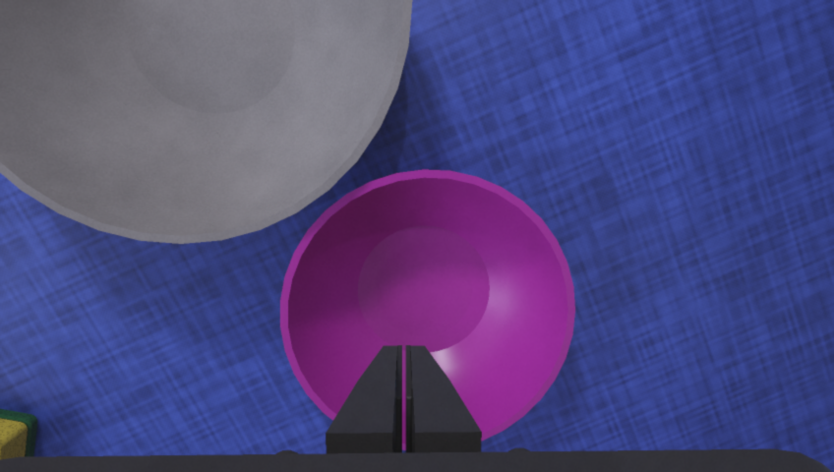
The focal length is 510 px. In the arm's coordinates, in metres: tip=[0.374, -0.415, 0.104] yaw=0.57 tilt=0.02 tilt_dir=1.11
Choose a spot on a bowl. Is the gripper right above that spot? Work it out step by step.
Bowl: at (431, 291)
Going straight down, the gripper lands at: (400, 275)
Offset right in the picture: about 0.015 m
Offset up in the picture: about -0.008 m
Picture right, in the arm's axes = (cos(yaw), sin(yaw)) = (cos(0.57), sin(0.57)) = (0.842, 0.540)
Picture up, in the arm's axes = (-sin(yaw), cos(yaw)) = (-0.540, 0.842)
Move = offset right * picture right + offset up * picture up = 0.015 * (0.842, 0.540) + (-0.008) * (-0.540, 0.842) = (0.017, 0.001) m
Goal = tip + move = (0.374, -0.415) + (0.017, 0.001) = (0.391, -0.414) m
Length of the move = sqrt(0.017^2 + 0.001^2) = 0.017 m
Lined up (within 0.02 m)? 0.017 < 0.02, so yes
